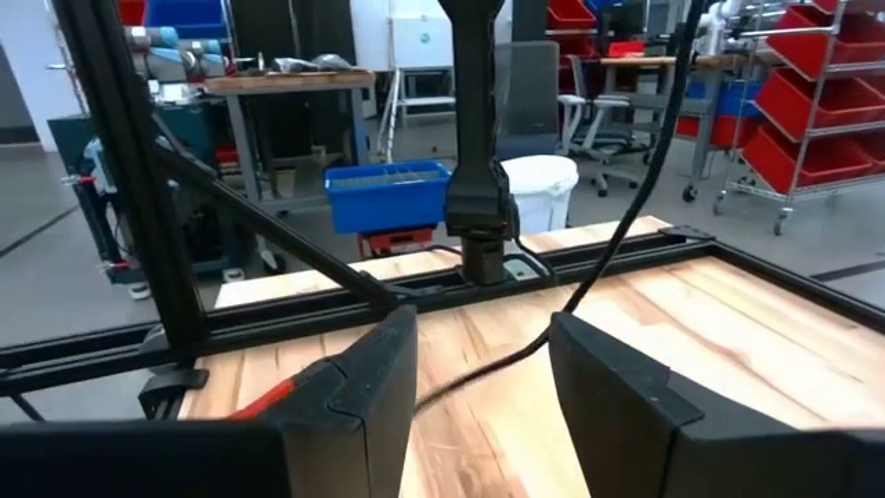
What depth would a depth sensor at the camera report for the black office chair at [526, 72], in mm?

About 2825 mm.

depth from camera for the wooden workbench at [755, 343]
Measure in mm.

That's 473 mm.

